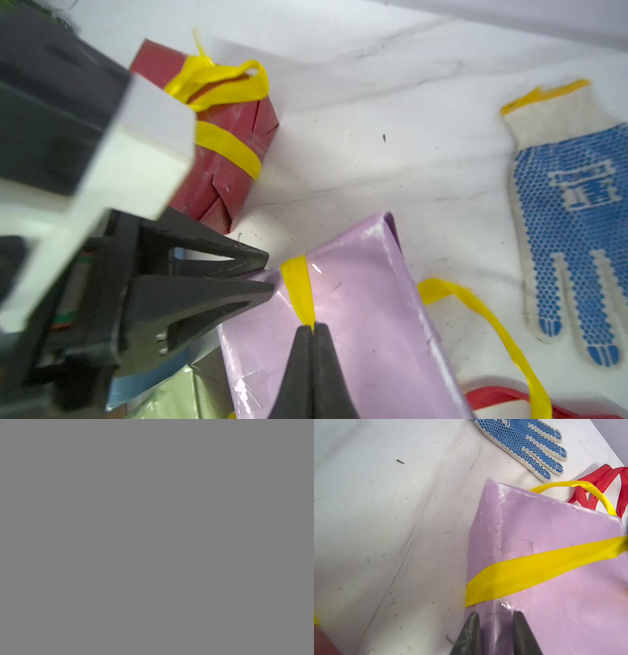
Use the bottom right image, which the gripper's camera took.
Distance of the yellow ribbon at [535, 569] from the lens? roughly 0.09 m
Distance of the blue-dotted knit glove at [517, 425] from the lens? roughly 0.26 m
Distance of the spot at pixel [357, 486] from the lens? roughly 0.17 m
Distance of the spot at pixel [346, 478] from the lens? roughly 0.17 m
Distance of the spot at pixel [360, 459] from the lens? roughly 0.18 m
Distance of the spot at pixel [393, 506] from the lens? roughly 0.17 m
